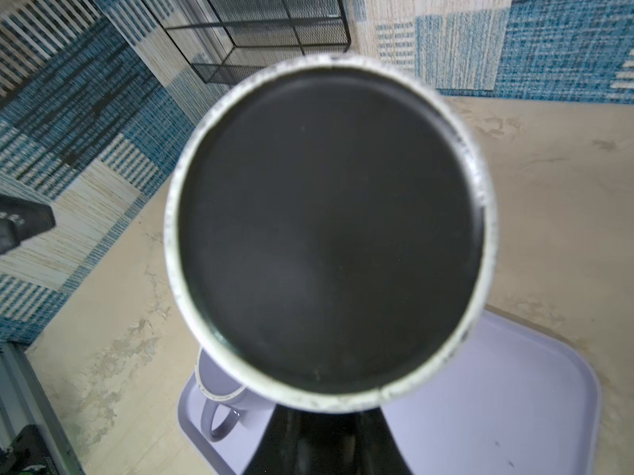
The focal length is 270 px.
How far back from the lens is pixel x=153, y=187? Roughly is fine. 675 mm, roughly.
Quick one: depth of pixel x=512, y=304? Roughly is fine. That's 276 mm.
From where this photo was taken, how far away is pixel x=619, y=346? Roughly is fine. Pixel x=619, y=346 sits about 233 mm away.
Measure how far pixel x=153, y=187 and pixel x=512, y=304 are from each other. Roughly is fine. About 753 mm apart.
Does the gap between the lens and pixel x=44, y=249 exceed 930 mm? no
